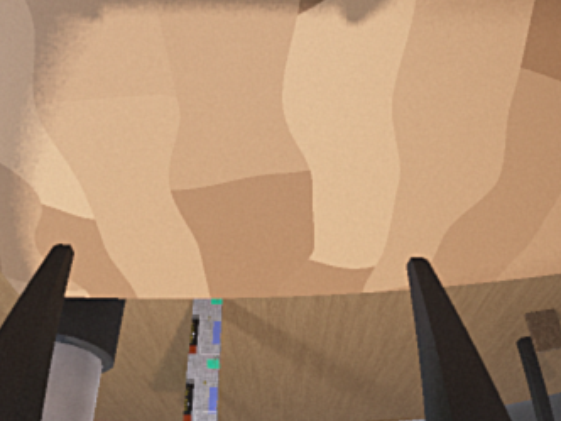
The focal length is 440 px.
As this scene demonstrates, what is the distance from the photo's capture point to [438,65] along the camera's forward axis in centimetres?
18.9

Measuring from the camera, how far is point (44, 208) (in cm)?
24.8

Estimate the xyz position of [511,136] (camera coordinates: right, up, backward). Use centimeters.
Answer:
(12.8, 4.0, -22.1)

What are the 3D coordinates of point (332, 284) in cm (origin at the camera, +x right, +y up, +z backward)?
(3.8, -5.4, -31.8)

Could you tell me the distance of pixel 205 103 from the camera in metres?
0.20

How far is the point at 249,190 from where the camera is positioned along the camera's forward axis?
9.60 inches

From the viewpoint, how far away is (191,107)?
202 mm

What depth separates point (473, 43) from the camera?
0.18m

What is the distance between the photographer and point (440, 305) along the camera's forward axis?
0.11 meters

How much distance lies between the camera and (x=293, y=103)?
0.20 m

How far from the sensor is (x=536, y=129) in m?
0.22

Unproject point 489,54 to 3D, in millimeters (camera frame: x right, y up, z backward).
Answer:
(100, 72, -185)
